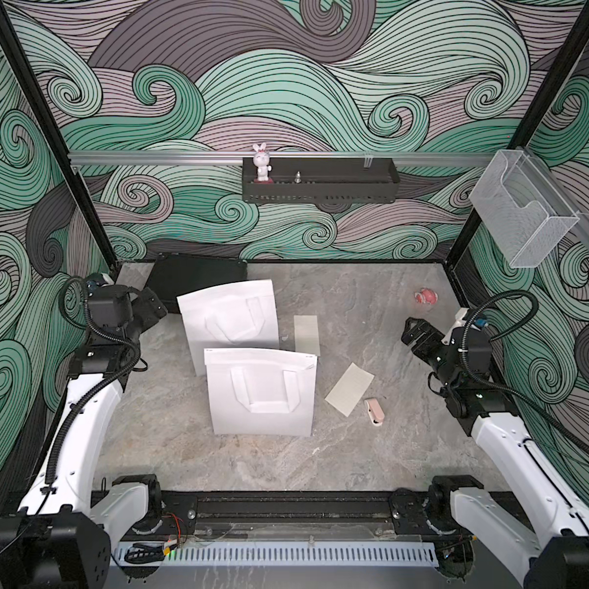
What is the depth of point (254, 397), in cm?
77.8
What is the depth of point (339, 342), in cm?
103.3
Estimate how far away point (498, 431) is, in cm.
52.8
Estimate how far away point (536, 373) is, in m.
0.90
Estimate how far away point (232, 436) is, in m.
0.86
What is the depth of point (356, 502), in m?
0.78
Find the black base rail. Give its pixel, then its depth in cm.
(183, 510), 74.4 cm
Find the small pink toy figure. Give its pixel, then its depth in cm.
(425, 296), 110.7 cm
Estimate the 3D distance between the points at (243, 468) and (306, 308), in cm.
49.3
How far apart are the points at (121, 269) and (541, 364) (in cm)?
124.7
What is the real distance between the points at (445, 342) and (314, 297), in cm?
47.3
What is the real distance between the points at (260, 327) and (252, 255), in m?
0.43
